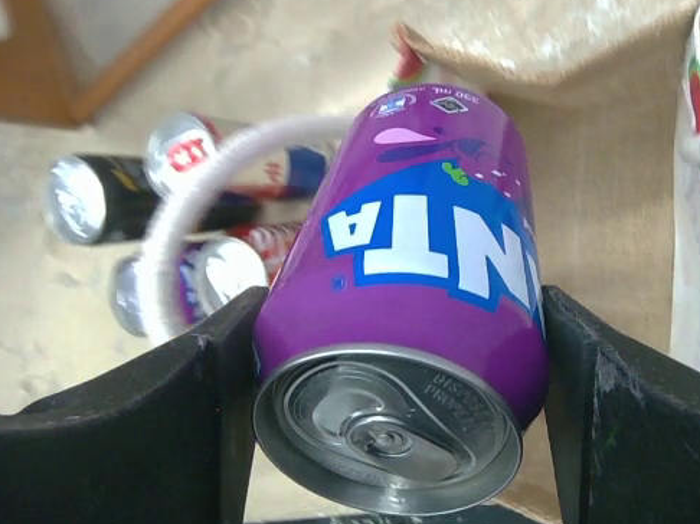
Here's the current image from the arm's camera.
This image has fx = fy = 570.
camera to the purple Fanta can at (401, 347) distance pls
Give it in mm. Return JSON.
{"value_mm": 96}

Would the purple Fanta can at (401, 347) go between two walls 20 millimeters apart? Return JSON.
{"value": false}

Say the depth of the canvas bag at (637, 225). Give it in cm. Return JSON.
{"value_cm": 34.6}

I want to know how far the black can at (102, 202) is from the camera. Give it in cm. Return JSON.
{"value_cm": 32.7}

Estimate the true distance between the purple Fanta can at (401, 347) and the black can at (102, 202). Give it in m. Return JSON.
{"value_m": 0.293}

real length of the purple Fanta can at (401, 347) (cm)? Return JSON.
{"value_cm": 11.5}

